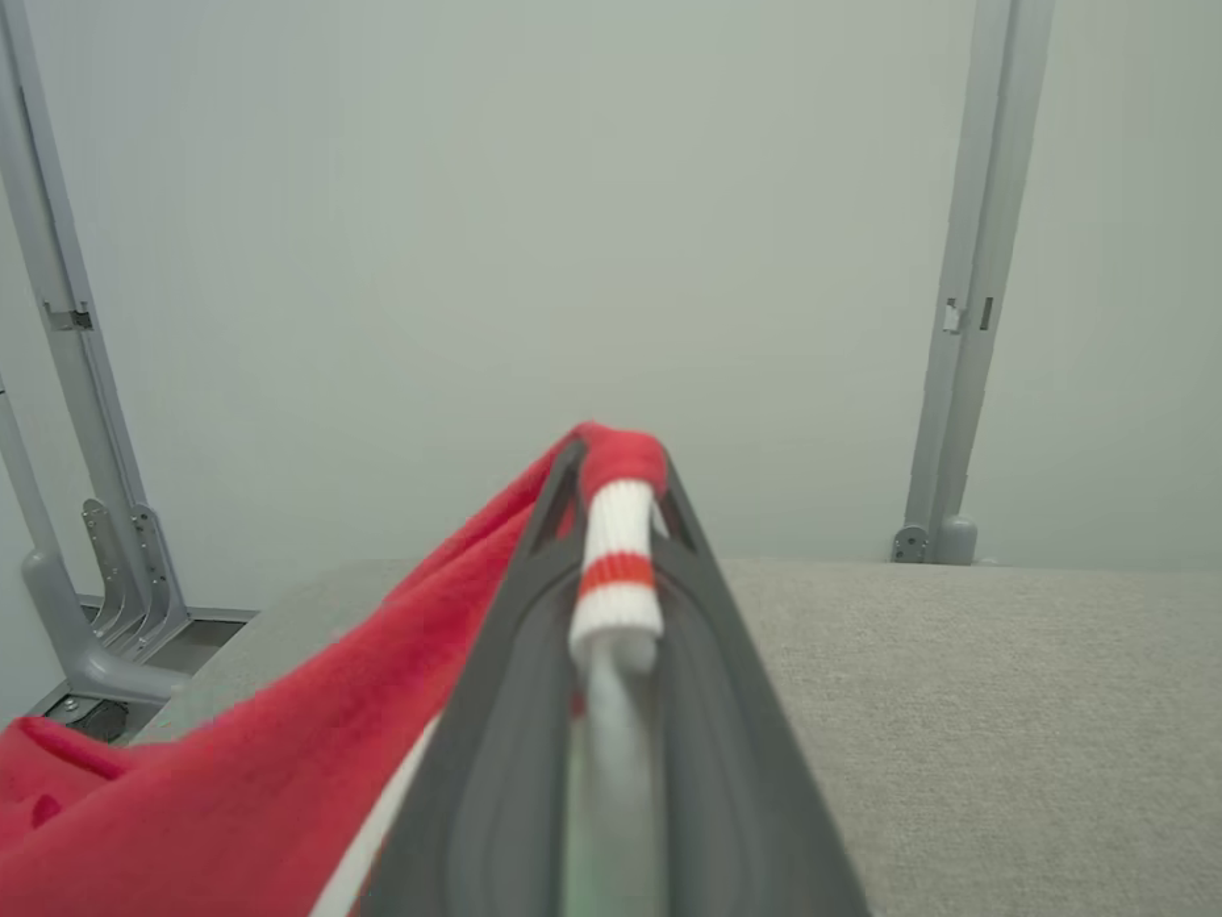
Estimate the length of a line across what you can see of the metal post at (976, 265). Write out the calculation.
Actual span ≈ 6.9 cm
Opposite edges: (943, 260), (1008, 270)
Span in pixels = √((1008 - 943)² + (270 - 260)²) = 66 px
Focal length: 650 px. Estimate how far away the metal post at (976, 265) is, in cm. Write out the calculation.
Depth = focal length · actual span / span in pixels = 650 · 6.9 / 66 = 68.0 cm
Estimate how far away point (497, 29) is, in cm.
61.2
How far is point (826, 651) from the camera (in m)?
0.36
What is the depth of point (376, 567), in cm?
49.2
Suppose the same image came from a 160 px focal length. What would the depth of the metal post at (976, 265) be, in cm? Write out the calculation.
Depth = focal length · actual span / span in pixels = 160 · 6.9 / 66 = 16.7 cm
